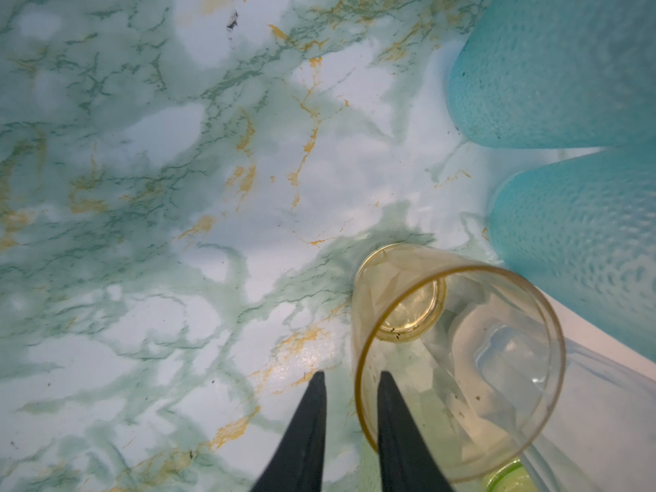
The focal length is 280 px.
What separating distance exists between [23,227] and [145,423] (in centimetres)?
11.7

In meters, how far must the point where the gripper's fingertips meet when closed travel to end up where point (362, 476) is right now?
0.138

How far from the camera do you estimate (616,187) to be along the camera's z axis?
0.271 ft

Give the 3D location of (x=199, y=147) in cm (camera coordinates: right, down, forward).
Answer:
(-6.6, -4.8, 14.6)

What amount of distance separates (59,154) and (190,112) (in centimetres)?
6.5

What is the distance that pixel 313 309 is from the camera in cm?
16.7

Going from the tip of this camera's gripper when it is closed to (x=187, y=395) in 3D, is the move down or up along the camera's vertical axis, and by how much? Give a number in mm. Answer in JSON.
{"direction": "down", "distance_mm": 36}

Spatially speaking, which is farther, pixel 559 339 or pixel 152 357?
pixel 152 357

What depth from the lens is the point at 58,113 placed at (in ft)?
0.460

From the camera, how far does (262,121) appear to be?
0.144 m

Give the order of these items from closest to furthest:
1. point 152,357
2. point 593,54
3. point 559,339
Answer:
point 593,54 → point 559,339 → point 152,357

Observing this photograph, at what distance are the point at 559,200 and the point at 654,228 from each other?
0.128 ft

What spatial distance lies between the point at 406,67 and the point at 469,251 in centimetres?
10.6

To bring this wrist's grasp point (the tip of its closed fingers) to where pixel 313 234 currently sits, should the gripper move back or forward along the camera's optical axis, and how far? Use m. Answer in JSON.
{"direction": "forward", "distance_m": 0.061}

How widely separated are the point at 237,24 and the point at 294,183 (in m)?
0.078

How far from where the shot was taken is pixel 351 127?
0.481 feet

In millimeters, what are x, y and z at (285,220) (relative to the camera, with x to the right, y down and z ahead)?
(-22, -14, 155)

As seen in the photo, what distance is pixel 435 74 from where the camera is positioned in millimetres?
142

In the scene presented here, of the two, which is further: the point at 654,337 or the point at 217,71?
the point at 217,71

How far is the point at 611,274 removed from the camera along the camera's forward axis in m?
0.082

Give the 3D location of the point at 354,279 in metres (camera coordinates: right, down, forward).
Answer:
(0.017, 0.018, 0.164)

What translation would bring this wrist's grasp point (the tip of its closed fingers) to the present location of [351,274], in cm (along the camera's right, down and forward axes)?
(0.8, -3.0, 6.7)

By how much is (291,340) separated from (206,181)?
0.097m

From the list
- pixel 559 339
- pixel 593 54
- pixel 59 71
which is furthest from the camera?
pixel 59 71

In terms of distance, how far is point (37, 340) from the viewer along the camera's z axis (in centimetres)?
16.3

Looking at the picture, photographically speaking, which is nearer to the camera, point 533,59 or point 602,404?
point 533,59

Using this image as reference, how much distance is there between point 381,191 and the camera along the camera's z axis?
0.505 feet
